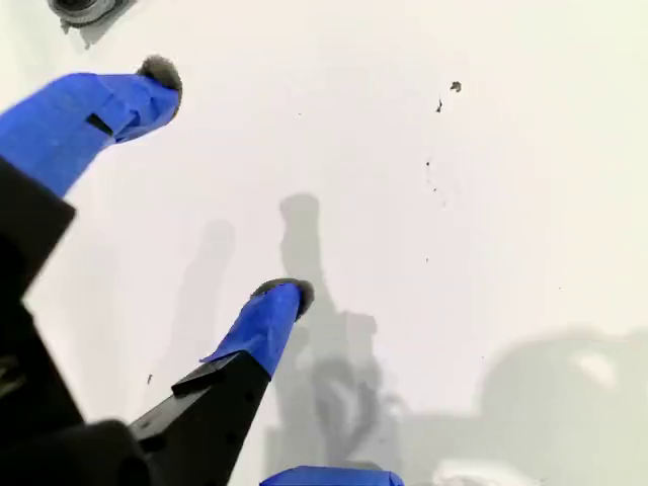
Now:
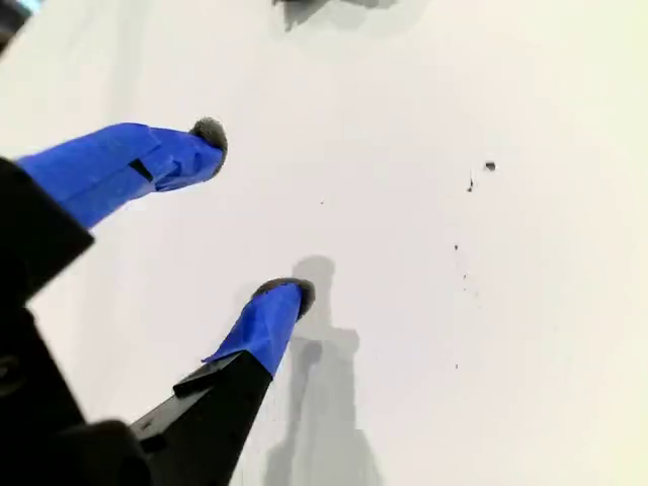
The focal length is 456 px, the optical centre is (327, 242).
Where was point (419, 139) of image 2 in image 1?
[404, 71]
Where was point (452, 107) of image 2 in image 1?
[434, 43]
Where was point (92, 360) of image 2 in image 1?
[98, 256]
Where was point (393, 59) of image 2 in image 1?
out of view
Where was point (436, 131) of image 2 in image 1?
[420, 65]
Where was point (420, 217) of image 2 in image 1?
[405, 147]
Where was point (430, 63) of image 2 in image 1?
out of view
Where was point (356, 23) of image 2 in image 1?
out of view
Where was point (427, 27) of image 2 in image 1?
out of view
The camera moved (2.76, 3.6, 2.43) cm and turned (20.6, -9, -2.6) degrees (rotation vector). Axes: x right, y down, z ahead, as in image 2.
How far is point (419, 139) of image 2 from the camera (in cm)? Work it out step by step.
In image 1: (404, 71)
Lens distortion: small
Without the rotation = (404, 71) rotated by (-20.6, 9, 2.6) degrees = (477, 245)
Parallax in y = 245 - 139 = 106 px
Pixels from centre = 245 - 242 = 3 px
Depth = (focal length * move down - pixels from centre * move ahead) / parallax = (456 * 3.6 - 3 * 2.43) / 106 = (1641.6 - 7.29) / 106 = 1634.31 / 106 = 15.4 cm
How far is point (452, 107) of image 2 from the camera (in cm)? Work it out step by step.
In image 1: (434, 43)
Lens distortion: small
Without the rotation = (434, 43) rotated by (-20.6, 9, 2.6) degrees = (506, 220)
Parallax in y = 220 - 107 = 113 px
Pixels from centre = 220 - 242 = -22 px
Depth = (focal length * move down - pixels from centre * move ahead) / parallax = (456 * 3.6 - (-22) * 2.43) / 113 = (1641.6 - (-53.46)) / 113 = 1695.06 / 113 = 15.0 cm
